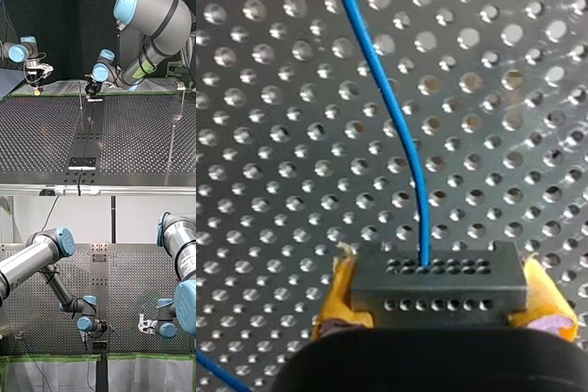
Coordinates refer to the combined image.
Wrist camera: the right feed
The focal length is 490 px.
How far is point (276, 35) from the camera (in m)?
0.238
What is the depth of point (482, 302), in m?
0.118
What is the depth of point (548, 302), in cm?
11.8
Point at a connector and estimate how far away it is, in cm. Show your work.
Location: (438, 273)
Edges: (350, 288), (524, 284)
Apparent span = √((524 - 350)² + (288 - 284)²) = 174 px
True span ≈ 4.1 cm
Depth = focal length · true span / apparent span = 490 · 4.1 / 174 = 11.5 cm
